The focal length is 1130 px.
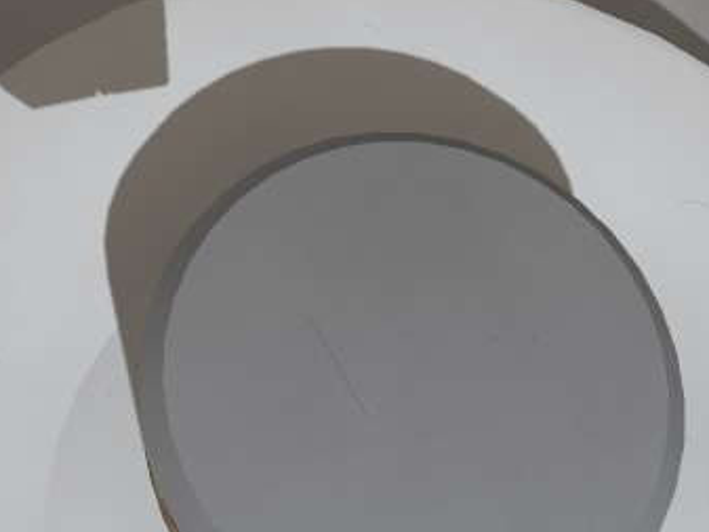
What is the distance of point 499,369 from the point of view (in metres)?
0.17

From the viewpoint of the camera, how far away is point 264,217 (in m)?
0.18

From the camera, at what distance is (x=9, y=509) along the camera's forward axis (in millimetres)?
190

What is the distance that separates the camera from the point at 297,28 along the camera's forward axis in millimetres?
218

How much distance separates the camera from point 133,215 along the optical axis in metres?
0.21

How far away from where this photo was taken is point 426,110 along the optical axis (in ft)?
0.73

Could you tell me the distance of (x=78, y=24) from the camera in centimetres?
23.5

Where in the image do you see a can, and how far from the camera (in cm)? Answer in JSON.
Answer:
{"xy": [409, 396], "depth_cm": 17.2}

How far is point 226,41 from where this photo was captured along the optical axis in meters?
0.21

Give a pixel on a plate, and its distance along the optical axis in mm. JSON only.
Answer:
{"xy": [53, 232], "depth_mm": 204}
